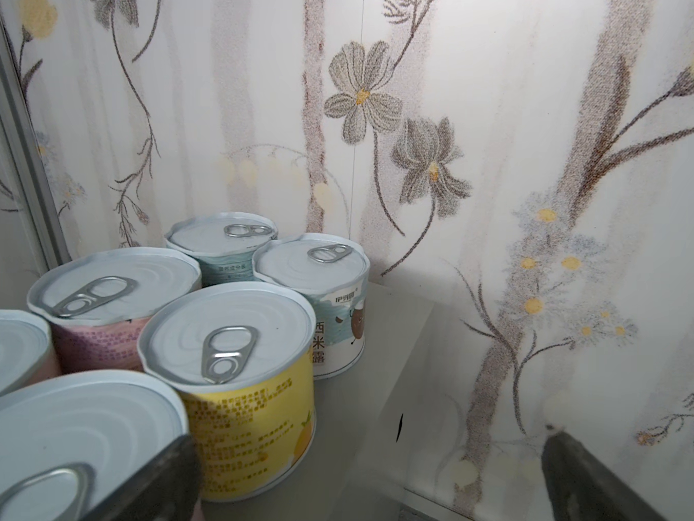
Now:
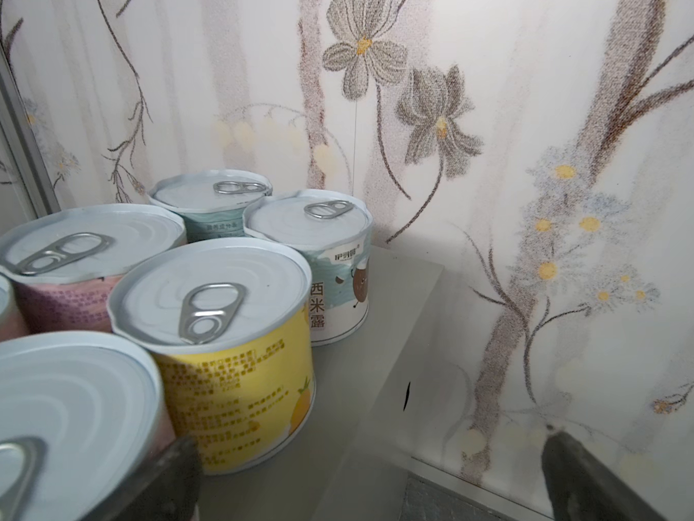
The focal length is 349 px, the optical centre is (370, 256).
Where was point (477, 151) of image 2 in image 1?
[466, 193]
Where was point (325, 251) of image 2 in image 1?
[327, 295]
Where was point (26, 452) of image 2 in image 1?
[79, 476]
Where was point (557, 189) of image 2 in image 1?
[540, 230]
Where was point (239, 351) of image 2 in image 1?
[253, 390]
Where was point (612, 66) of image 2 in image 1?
[586, 124]
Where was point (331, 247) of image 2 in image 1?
[332, 291]
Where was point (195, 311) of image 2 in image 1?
[215, 352]
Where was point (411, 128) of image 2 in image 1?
[405, 171]
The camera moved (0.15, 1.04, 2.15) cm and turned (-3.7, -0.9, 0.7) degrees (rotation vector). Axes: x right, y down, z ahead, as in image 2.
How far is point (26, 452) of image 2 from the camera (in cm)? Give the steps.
Match in image 1: (79, 476)
Lens distortion: small, but non-square pixels can throw off triangulation
Depth by eye: about 7.9 cm
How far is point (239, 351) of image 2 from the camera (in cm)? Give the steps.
Match in image 1: (253, 390)
Lens distortion: small, but non-square pixels can throw off triangulation
Depth by eye: about 11.5 cm
